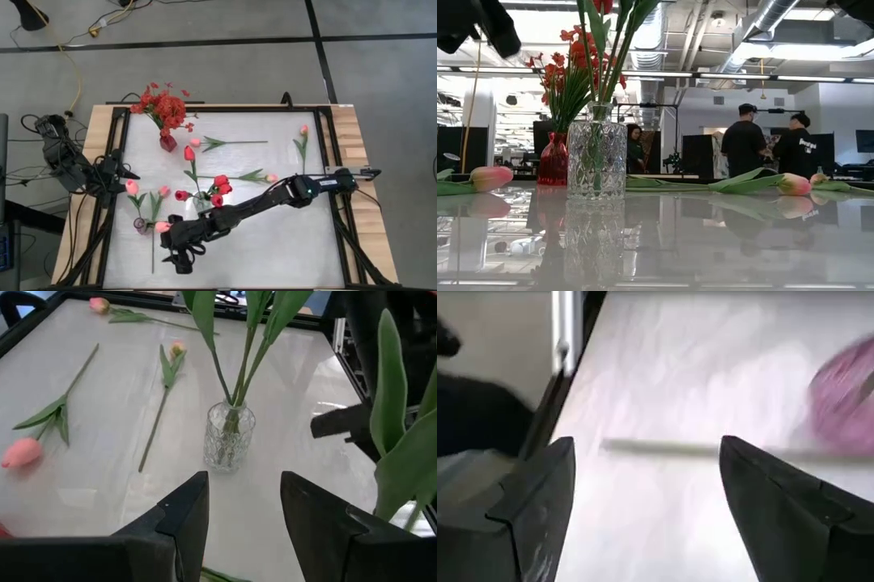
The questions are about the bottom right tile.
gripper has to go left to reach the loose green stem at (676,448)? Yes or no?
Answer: No.
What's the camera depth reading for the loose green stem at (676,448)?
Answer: 23.0 cm.
